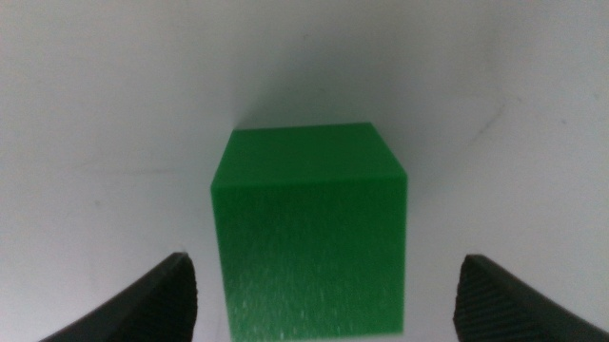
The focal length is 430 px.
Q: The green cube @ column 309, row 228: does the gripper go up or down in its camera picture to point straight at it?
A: up
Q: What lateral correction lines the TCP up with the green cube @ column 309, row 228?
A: left 0.4 cm
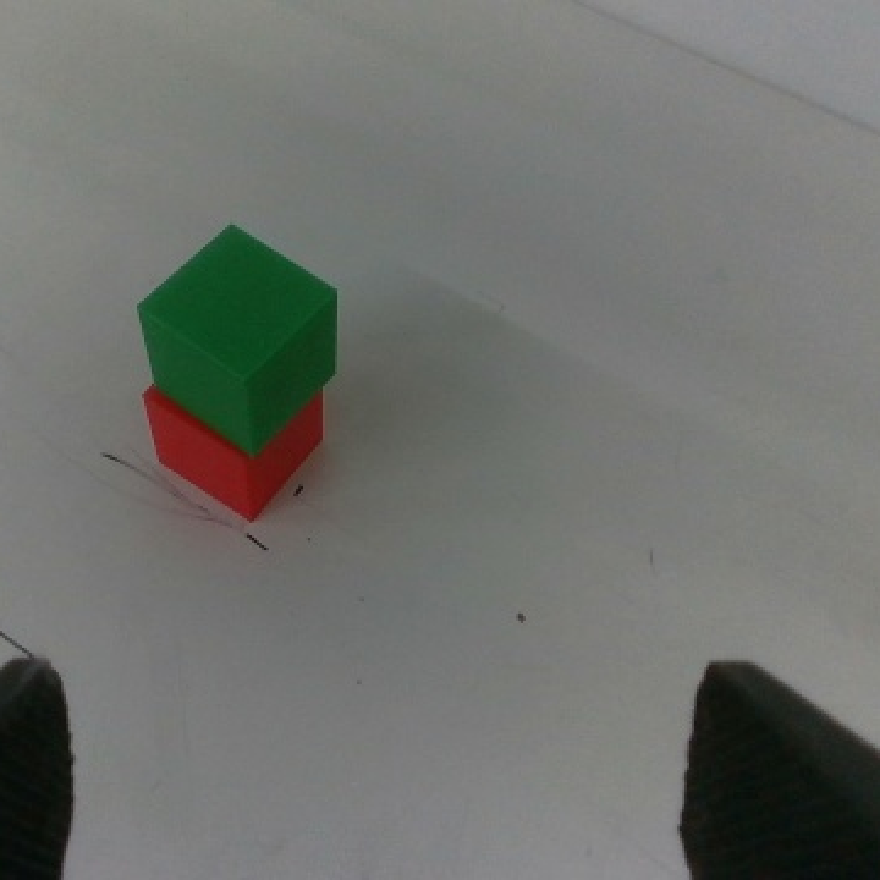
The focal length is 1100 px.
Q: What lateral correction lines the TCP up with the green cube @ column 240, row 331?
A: left 3.5 cm
